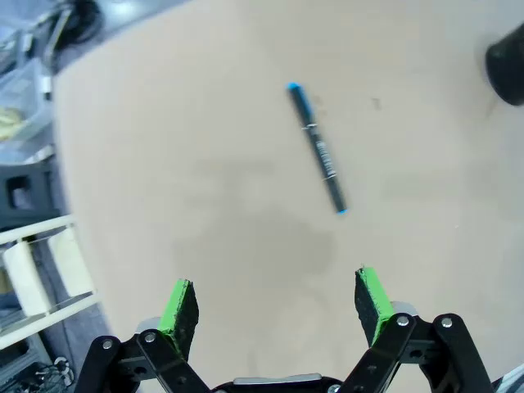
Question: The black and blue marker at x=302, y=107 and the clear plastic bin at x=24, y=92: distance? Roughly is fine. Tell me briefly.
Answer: My estimate is 1814 millimeters.

